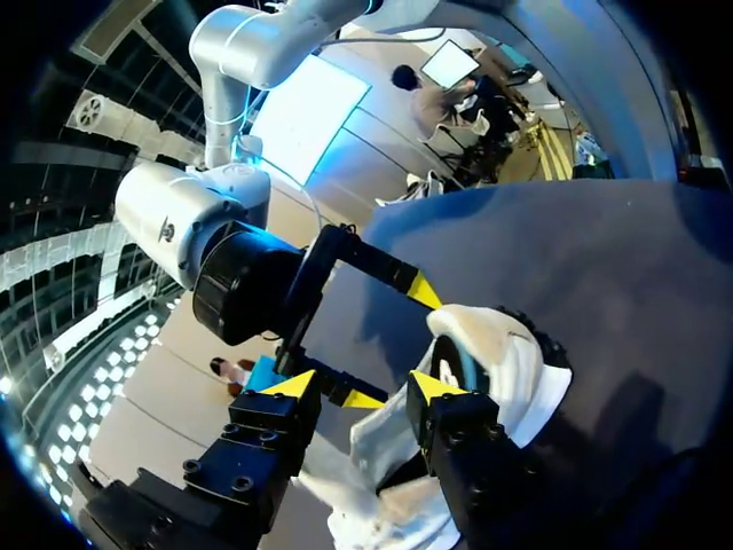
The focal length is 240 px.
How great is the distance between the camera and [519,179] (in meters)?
1.38

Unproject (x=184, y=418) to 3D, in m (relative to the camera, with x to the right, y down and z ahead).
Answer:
(-1.622, 1.246, 1.467)

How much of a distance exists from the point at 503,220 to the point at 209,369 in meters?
2.67

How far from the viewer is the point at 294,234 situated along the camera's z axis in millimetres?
2262

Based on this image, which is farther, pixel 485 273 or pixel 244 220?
pixel 485 273

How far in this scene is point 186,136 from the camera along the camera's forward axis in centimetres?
336.3

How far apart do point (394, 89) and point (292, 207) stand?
1.41 meters

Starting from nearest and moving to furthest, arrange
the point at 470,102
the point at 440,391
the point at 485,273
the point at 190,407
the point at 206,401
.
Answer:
1. the point at 440,391
2. the point at 485,273
3. the point at 470,102
4. the point at 190,407
5. the point at 206,401

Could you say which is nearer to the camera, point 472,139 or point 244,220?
point 244,220

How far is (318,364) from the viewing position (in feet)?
0.64

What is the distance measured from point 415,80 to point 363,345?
1.99m

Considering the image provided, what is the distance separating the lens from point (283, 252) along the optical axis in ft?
0.48

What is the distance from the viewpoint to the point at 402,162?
6.135 feet

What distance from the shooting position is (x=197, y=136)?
11.665ft

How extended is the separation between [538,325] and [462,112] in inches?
77.23

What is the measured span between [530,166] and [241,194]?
1.85 meters

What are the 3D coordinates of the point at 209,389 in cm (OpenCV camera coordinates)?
(-155.0, 107.7, 187.7)

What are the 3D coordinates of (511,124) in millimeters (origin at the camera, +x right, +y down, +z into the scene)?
(1313, -1399, 1531)

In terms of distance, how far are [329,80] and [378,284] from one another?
62.56 inches

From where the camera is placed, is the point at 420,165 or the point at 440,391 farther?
the point at 420,165

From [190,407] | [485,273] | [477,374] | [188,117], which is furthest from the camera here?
[188,117]

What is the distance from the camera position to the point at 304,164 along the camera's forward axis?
175.1 centimetres

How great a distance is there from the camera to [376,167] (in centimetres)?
191.1
